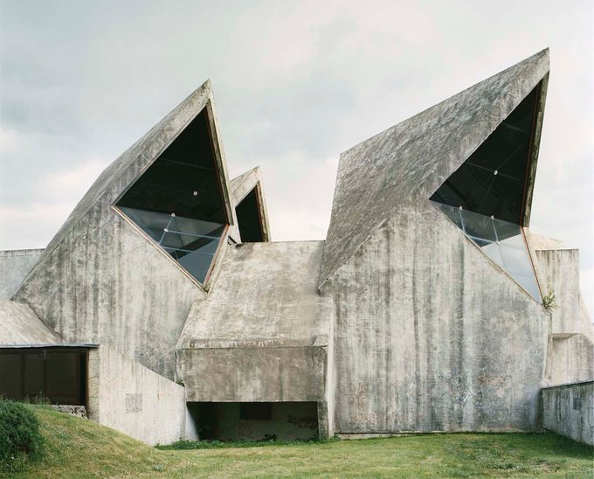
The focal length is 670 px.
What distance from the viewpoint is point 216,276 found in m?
22.8

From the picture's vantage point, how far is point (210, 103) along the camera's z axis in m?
22.3

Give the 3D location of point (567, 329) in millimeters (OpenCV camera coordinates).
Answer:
(8914, 2952, 21984)

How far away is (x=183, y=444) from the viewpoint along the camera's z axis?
17.2 meters

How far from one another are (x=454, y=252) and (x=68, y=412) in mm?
11657

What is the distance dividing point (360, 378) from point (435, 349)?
7.75ft

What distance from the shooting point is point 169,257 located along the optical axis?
21.9m

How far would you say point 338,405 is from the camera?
19.7 meters

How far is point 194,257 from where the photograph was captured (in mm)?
22984

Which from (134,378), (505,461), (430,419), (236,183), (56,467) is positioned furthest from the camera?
(236,183)

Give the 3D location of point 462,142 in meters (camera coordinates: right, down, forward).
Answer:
(5.01, -2.92, 20.17)

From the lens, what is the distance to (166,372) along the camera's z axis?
20906mm

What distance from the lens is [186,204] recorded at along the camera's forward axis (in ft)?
77.4

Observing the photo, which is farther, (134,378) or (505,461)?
(134,378)

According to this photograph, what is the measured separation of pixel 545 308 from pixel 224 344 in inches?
372

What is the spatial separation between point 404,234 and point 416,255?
72 centimetres

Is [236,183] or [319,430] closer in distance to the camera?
[319,430]

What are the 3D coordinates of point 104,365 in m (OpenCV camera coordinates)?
(-4.26, 2.79, 14.75)

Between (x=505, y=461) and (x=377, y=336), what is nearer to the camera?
(x=505, y=461)

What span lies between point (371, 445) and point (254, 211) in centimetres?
1916

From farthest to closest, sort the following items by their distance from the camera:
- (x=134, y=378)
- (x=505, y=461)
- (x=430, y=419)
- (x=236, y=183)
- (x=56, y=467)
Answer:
(x=236, y=183)
(x=430, y=419)
(x=134, y=378)
(x=505, y=461)
(x=56, y=467)

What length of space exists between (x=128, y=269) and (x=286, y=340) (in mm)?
6052

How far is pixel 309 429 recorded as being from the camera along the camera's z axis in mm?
20109
